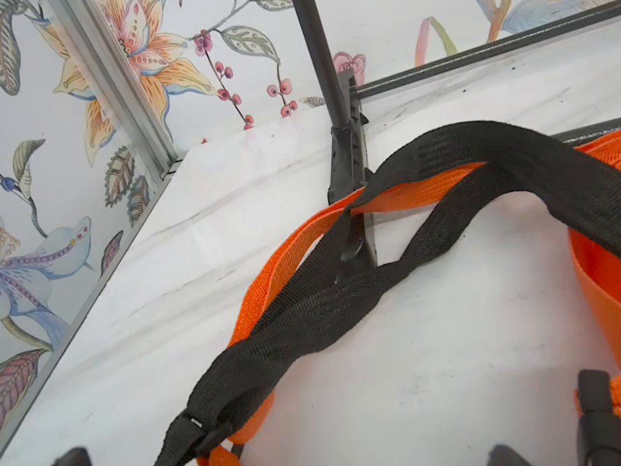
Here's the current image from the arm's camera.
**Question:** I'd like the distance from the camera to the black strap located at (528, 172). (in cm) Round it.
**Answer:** 20 cm

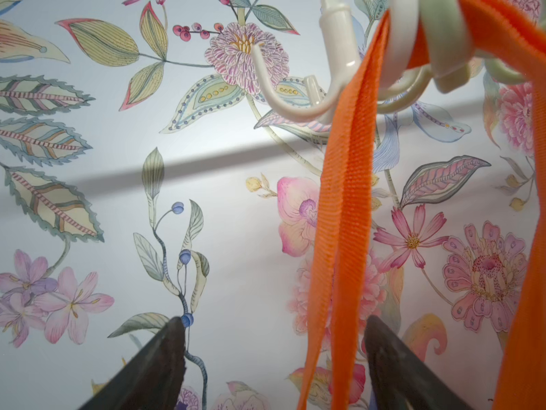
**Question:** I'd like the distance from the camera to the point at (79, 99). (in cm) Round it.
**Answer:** 24 cm

